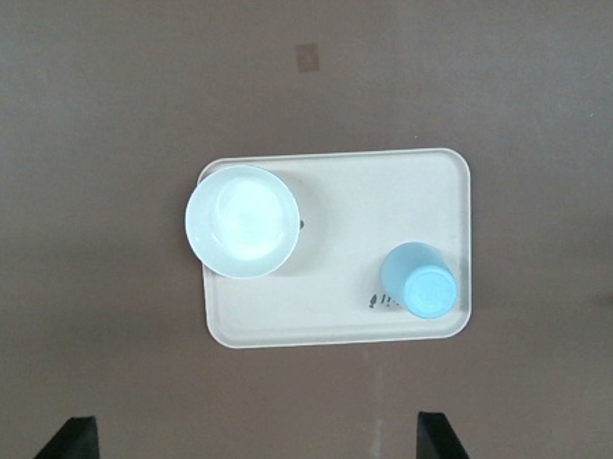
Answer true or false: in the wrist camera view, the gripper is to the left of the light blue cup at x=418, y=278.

true

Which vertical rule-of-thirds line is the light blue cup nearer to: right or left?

right

